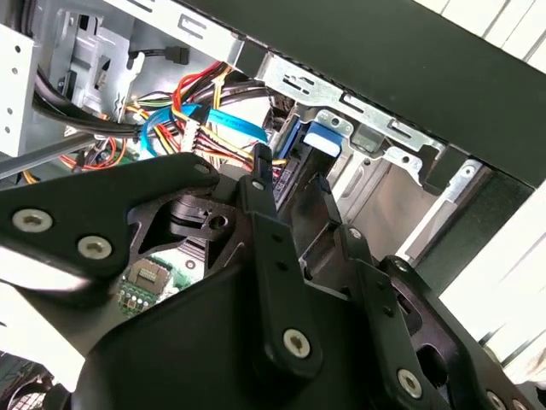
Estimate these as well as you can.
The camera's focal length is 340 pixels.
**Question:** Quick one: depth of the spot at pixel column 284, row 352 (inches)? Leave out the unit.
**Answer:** 2.4

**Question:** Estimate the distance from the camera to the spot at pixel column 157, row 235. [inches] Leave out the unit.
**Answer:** 4.0

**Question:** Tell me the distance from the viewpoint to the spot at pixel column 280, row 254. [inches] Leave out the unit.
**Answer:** 3.4

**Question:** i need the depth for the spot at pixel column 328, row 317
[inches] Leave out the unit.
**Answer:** 3.3

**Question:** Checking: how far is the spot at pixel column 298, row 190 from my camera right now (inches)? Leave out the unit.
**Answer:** 6.6

